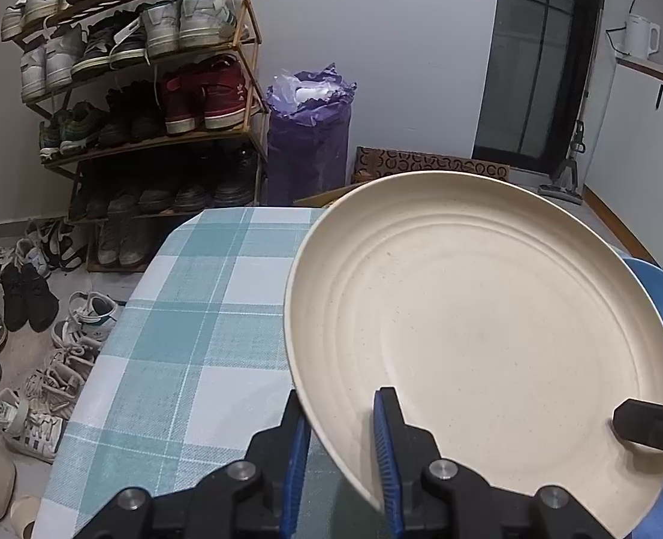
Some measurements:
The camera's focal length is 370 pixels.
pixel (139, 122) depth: 787mm
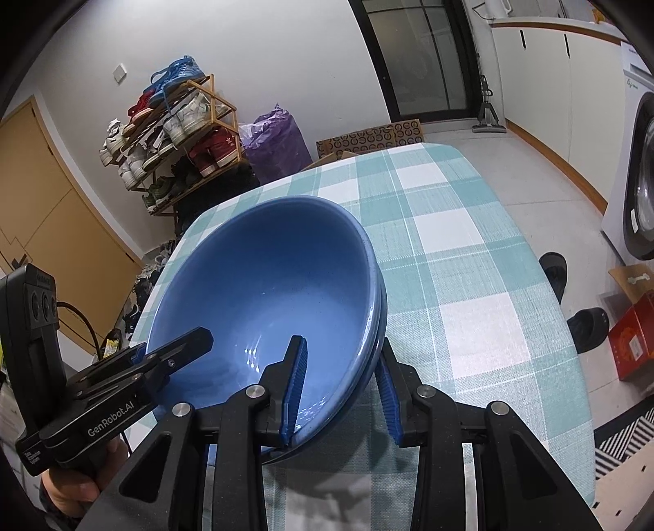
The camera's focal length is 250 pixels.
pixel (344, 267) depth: 160mm
